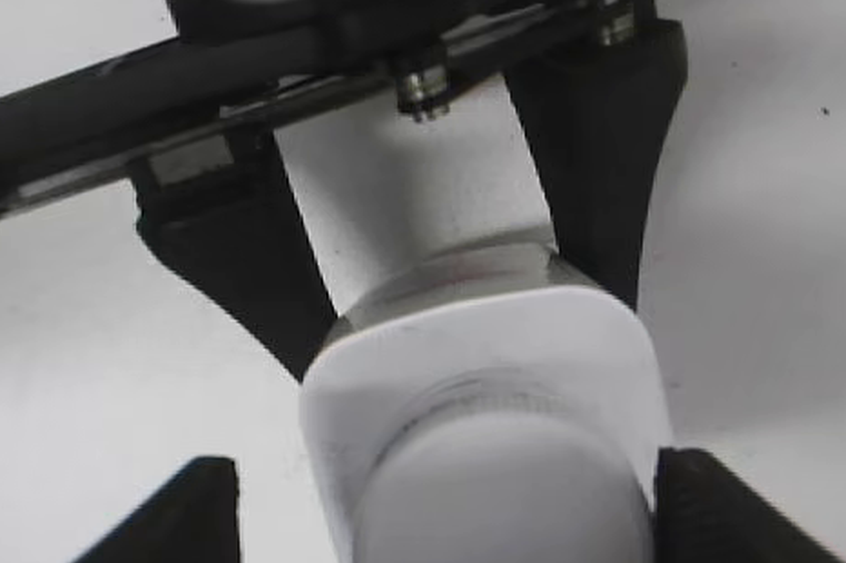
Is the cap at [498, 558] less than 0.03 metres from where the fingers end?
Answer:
Yep
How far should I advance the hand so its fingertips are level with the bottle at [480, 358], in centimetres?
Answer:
1.9 centimetres
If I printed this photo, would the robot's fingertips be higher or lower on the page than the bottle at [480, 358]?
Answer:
Lower
